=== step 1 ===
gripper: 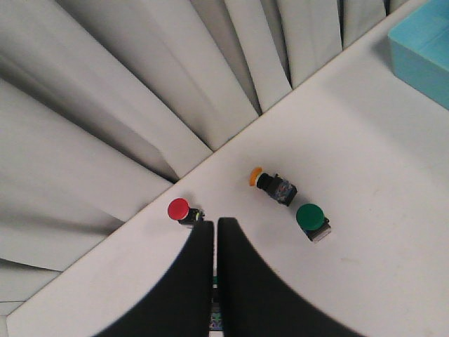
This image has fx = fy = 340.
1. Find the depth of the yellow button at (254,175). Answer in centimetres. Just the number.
59.4
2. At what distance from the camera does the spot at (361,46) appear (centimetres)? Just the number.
67.2
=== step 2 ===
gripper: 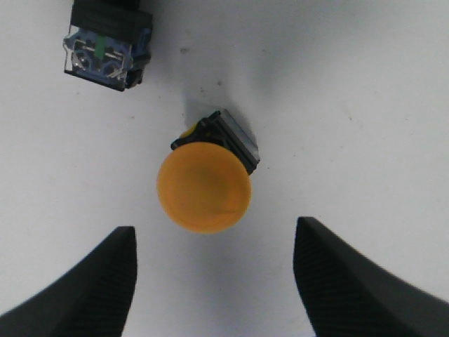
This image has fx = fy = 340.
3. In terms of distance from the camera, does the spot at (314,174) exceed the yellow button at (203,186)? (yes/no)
Yes
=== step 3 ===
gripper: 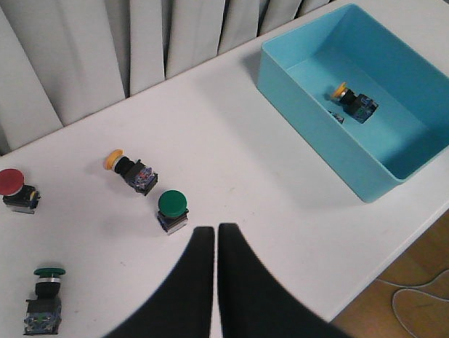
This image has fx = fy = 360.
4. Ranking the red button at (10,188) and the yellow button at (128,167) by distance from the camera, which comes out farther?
yellow button
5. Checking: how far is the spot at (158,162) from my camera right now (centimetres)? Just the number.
59.3
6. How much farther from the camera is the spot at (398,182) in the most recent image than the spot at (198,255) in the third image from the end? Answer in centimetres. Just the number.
41.4
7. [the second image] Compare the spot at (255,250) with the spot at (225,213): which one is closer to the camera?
spot at (225,213)
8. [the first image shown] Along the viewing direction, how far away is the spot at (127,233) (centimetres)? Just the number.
68.8
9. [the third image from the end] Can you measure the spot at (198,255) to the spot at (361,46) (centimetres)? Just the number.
68.3
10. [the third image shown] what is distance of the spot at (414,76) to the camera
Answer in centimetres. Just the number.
65.2
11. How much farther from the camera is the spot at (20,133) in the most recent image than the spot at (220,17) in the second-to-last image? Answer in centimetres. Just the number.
35.6
